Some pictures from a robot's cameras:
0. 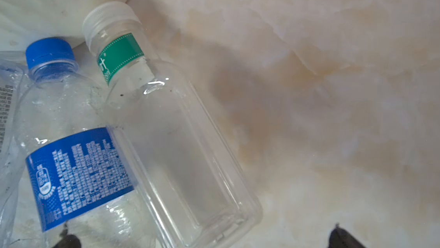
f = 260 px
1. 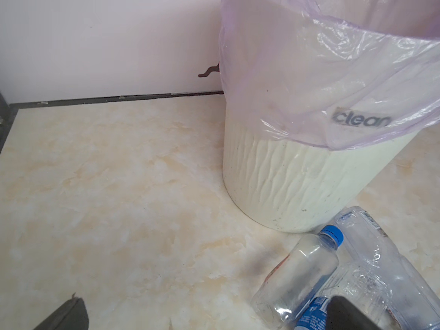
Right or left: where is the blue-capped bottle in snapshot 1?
right

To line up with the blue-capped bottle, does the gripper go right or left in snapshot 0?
left

